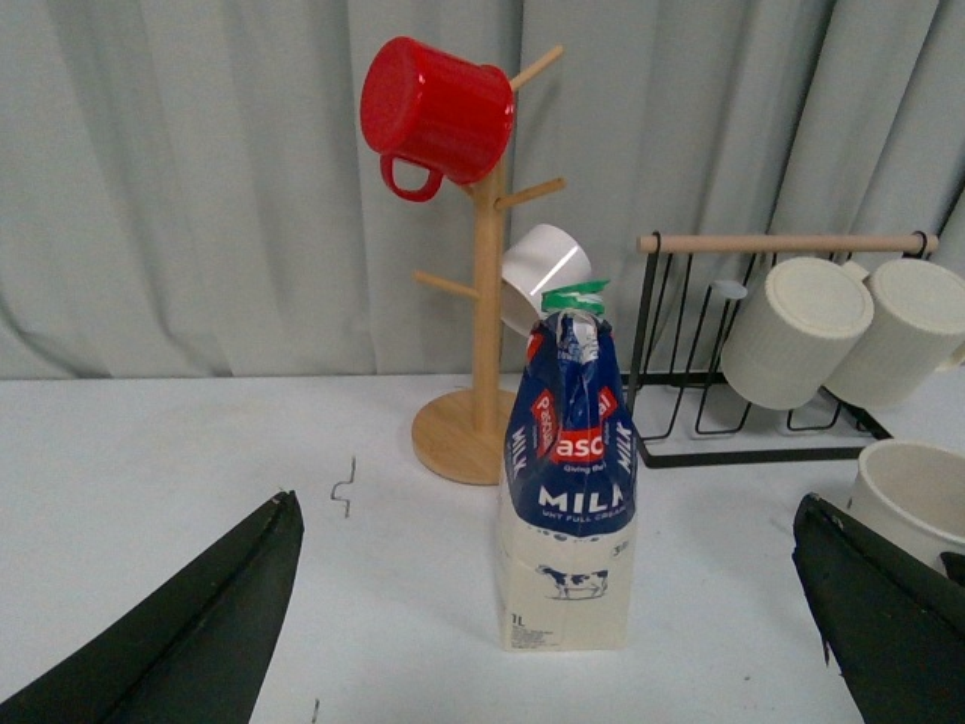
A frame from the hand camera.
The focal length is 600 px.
In the gripper's forward direction, the gap from the tips to the red mug seen at [438, 109] measures 28.4 cm.
The straight-line distance between the gripper tips and the cup seen at [808, 312] is 38.1 cm.
Measured left/right from the fingertips, the red mug seen at [438, 109] sits 3.3 cm left.
